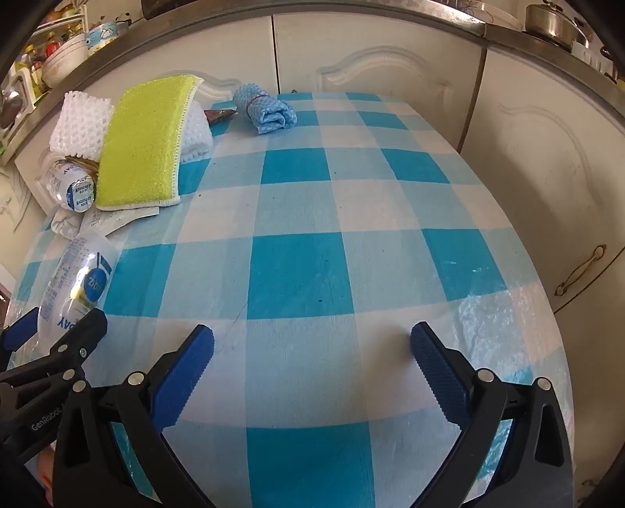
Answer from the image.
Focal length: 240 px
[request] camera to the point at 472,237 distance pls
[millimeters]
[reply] 131
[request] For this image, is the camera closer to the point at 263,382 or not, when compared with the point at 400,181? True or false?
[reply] True.
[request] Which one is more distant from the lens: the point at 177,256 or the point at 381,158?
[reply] point at 381,158
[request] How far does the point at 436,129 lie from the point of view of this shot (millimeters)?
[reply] 400
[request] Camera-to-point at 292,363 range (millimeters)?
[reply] 91
